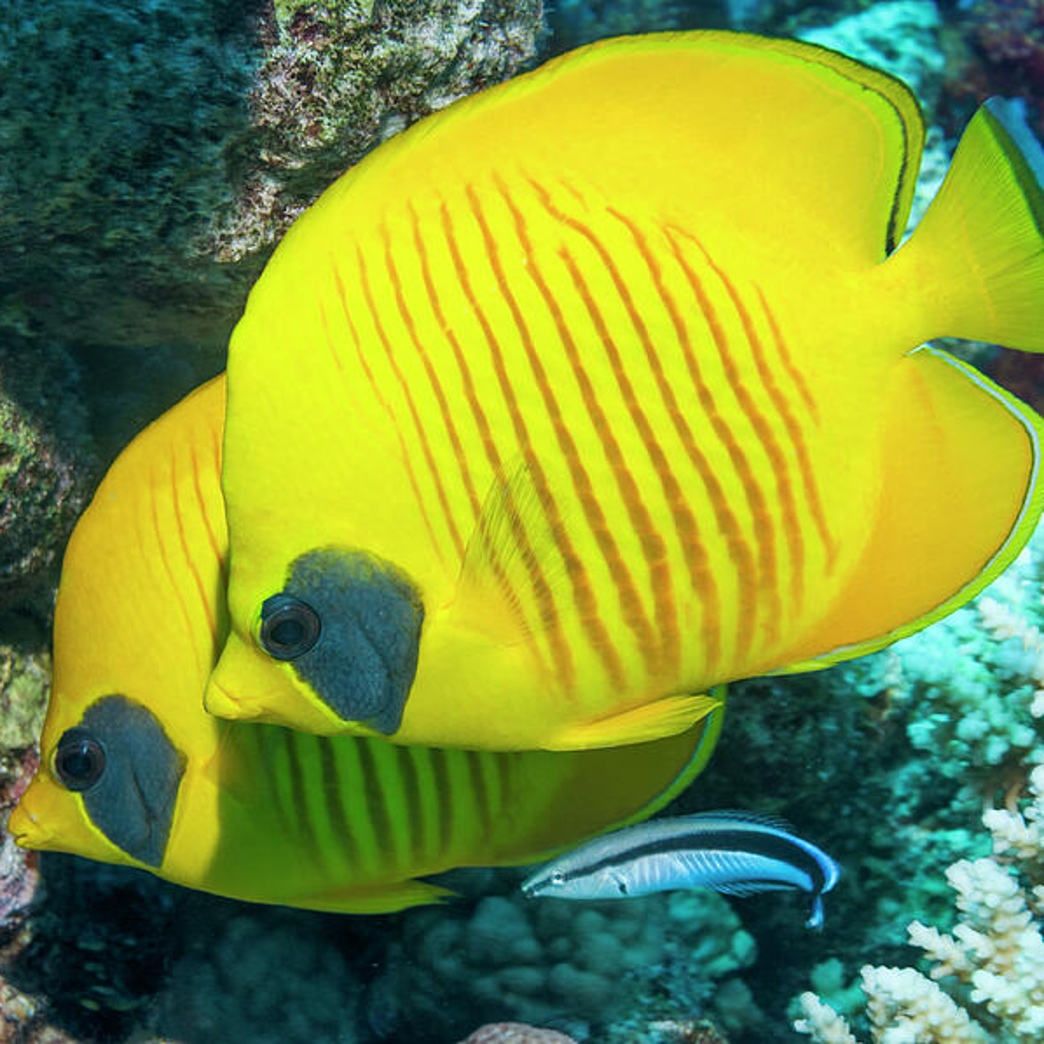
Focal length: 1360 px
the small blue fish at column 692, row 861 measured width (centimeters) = 1.4
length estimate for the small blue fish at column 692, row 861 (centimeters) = 6.3
